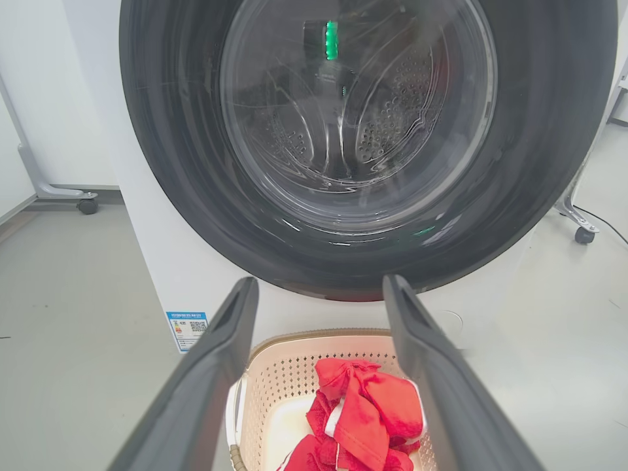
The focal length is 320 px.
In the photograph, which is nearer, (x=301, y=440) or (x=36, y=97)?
(x=301, y=440)

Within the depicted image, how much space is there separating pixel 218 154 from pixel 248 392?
30.6 centimetres

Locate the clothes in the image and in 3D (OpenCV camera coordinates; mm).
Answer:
[364,412], at (59, 204, 367)

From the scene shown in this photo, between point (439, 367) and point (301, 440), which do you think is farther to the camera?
point (301, 440)

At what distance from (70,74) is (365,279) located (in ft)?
2.876

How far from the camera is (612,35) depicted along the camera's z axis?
0.810ft

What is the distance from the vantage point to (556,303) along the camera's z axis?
2.455 feet

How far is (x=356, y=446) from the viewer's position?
1.147 feet

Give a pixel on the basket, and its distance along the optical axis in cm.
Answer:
[282, 379], 48.9 cm

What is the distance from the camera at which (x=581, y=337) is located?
0.663m

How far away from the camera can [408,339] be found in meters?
0.078

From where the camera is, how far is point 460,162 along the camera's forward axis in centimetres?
37.8

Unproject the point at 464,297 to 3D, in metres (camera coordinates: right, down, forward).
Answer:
(0.244, 0.101, 0.512)

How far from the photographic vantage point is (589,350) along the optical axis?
63.4 cm

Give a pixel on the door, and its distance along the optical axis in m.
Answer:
(354, 130), 0.403 m

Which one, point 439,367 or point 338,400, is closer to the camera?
point 439,367

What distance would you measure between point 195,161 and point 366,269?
0.245m

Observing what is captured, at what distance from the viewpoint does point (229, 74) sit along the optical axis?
34.5cm

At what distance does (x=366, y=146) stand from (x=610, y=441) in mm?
596

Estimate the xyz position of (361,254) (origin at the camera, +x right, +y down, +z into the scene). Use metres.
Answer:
(0.062, 0.026, 0.411)
